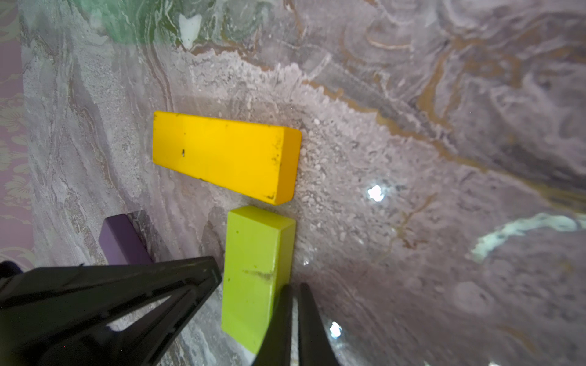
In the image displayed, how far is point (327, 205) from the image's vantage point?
8.9 cm

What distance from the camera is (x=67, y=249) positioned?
26.6cm

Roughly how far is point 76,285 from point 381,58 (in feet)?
0.495

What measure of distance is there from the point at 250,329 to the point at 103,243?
0.158 m

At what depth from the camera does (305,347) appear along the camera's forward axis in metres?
0.062

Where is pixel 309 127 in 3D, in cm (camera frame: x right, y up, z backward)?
(0.7, 2.1, -9.0)

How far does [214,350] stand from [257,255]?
94 mm

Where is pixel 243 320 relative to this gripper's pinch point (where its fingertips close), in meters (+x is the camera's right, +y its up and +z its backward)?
(-0.024, -0.012, -0.002)

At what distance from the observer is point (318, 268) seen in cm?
9.3

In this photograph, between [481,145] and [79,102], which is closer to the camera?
[481,145]

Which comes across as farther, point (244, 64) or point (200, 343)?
point (200, 343)

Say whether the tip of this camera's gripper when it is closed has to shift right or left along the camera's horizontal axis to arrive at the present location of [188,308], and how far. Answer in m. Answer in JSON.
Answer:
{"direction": "left", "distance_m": 0.057}

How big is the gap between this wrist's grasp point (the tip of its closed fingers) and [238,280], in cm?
2.7

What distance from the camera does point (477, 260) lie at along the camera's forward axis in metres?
0.066

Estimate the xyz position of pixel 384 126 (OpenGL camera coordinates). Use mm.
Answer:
(33, 18, -75)

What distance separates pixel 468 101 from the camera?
64 mm

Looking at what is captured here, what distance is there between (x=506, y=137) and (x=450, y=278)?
4.5 cm

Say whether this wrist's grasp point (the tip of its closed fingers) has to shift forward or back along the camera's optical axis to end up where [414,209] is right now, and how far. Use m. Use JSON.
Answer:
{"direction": "back", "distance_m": 0.022}

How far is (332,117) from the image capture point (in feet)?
0.277

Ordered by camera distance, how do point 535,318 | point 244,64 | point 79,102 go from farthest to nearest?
1. point 79,102
2. point 244,64
3. point 535,318

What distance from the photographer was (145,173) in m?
0.158

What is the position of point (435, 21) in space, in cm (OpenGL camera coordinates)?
(4.6, 4.7, -6.6)

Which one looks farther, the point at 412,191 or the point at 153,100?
the point at 153,100

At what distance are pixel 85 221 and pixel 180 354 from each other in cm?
18.1

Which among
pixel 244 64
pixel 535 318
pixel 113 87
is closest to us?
pixel 535 318

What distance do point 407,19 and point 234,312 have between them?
133mm

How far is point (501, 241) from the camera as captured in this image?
0.062m
